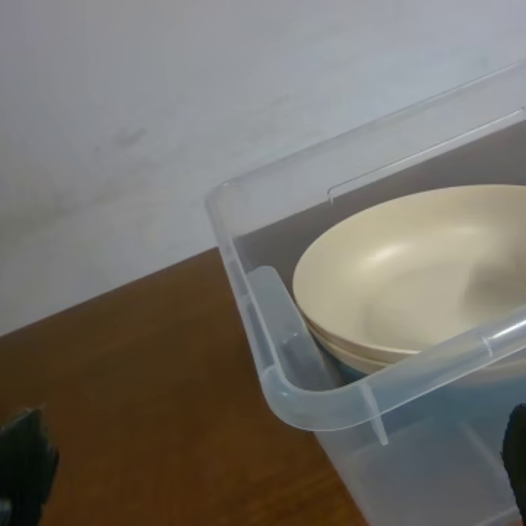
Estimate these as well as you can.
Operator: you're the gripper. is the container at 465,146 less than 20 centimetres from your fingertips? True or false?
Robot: False
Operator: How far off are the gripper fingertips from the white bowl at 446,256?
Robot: Around 317 millimetres, I'd say.
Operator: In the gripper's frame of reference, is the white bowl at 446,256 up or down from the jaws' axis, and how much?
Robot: Go 90 millimetres down.
